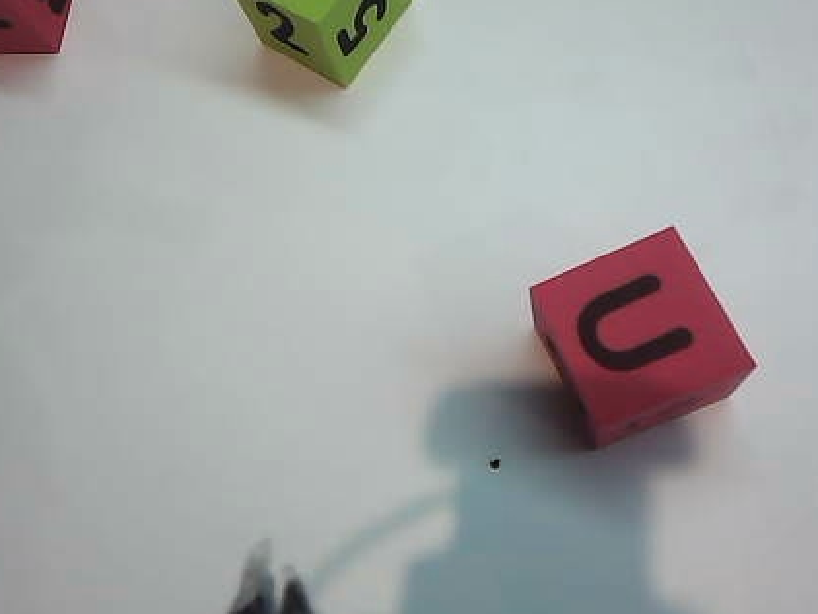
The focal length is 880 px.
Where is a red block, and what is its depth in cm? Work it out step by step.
Position in the image: (632, 325)
Endpoints: (561, 374), (716, 298)
Apparent span = sqrt((716 - 561)^2 + (374 - 298)^2) = 173 px
Physical span ≈ 5.2 cm
Distance = focal length * physical span / apparent span = 880 * 5.2 / 173 = 26.5 cm
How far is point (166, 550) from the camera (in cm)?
33.2
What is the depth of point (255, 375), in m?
0.348
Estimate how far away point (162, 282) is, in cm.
37.1
